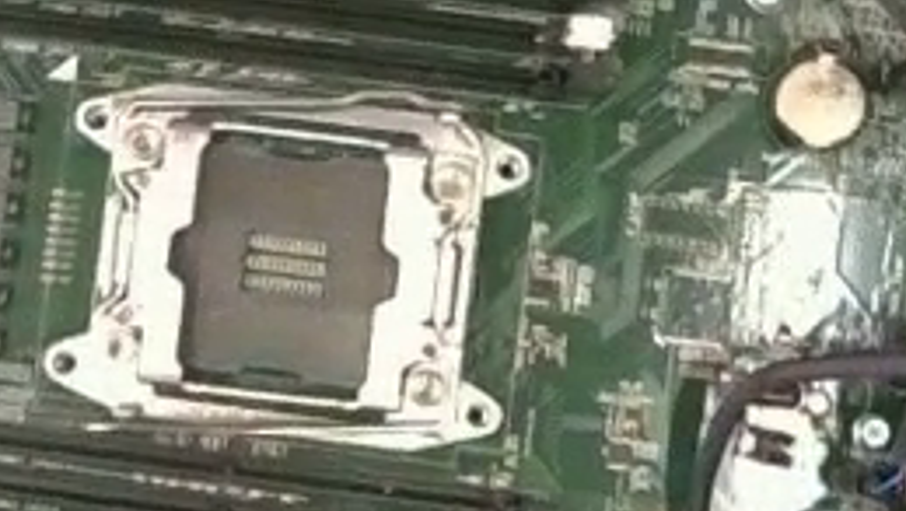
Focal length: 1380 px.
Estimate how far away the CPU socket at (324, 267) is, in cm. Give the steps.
True size ≈ 8.4 cm
Endpoints: (101, 242), (470, 284)
Size in the image = √((470 − 101)² + (284 − 242)²) = 371 px
Distance from the camera = focal length × true size / size in the image = 1380 × 8.4 / 371 = 31.2 cm
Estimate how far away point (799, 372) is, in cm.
28.3
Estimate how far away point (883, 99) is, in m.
0.31
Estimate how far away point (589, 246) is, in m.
0.31
